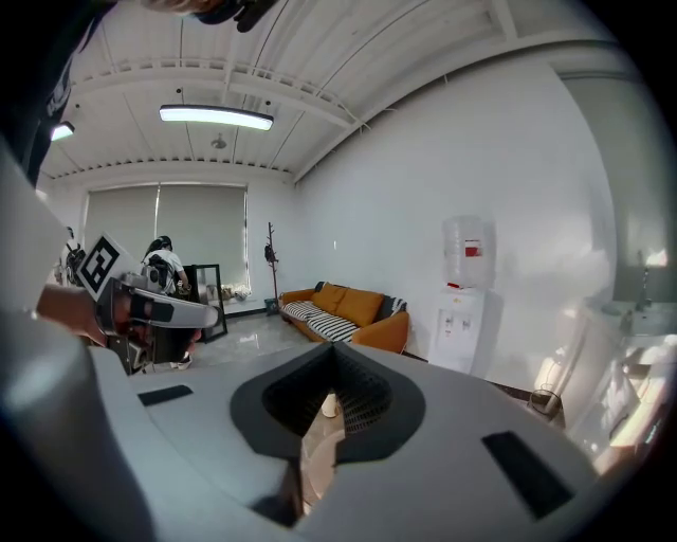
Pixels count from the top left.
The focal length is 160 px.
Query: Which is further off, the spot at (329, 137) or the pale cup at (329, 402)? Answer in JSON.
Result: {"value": "spot at (329, 137)"}
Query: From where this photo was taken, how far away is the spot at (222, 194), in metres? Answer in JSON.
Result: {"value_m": 2.538}
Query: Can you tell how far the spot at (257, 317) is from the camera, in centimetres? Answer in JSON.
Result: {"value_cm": 278.9}
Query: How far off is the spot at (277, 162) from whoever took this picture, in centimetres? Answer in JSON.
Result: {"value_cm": 263.9}
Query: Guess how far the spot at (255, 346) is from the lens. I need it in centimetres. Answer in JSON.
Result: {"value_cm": 178.1}
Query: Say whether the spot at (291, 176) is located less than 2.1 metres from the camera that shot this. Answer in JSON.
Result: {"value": false}
